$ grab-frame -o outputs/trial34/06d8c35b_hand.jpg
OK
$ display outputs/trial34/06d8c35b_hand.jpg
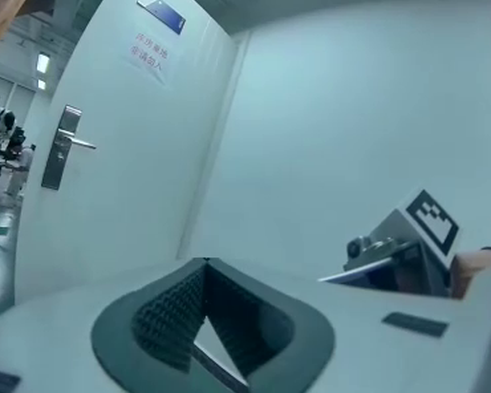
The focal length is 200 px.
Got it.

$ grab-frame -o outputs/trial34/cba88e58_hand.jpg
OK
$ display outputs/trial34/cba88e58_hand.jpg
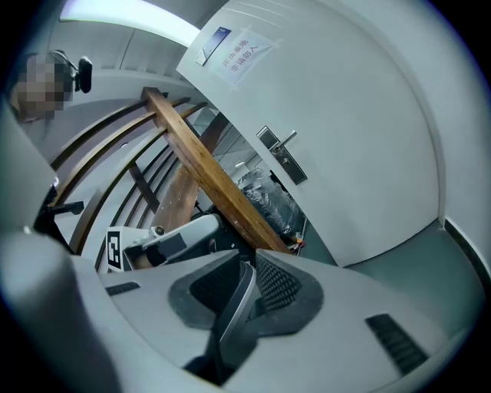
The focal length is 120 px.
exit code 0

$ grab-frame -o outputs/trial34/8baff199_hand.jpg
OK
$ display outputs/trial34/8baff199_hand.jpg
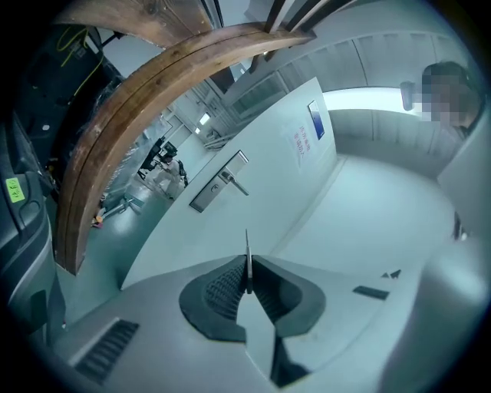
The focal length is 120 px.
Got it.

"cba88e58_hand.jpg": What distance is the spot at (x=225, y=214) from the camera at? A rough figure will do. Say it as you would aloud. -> eighty-one centimetres
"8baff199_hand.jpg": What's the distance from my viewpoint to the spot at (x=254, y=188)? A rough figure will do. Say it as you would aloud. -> sixty-three centimetres
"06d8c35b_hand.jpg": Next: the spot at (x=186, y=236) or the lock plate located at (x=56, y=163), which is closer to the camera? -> the lock plate located at (x=56, y=163)
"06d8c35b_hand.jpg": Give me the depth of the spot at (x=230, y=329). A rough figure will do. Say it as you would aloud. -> ten centimetres
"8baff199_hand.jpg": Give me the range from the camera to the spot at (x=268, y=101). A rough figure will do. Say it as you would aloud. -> one hundred seventy-two centimetres
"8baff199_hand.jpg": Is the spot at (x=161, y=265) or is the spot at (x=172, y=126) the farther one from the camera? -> the spot at (x=172, y=126)
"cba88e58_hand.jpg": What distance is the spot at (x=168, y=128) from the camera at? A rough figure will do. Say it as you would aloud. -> seventy centimetres
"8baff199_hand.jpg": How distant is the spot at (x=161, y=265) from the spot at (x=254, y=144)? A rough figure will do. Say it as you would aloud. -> eighty-two centimetres
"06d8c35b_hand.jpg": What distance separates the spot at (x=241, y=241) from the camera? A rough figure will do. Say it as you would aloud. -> one hundred six centimetres
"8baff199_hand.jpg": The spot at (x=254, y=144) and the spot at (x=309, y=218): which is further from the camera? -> the spot at (x=309, y=218)
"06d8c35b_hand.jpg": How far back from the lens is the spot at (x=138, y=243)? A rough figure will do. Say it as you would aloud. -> ninety-six centimetres
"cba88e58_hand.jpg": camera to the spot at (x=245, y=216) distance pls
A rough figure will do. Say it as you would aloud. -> seventy-four centimetres
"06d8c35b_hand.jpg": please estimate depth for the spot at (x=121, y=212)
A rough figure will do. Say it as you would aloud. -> eighty-four centimetres
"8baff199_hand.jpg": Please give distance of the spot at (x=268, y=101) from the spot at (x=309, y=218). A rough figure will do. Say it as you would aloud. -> two hundred six centimetres
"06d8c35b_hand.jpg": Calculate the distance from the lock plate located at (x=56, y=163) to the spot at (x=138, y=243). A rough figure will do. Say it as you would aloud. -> fifty-eight centimetres
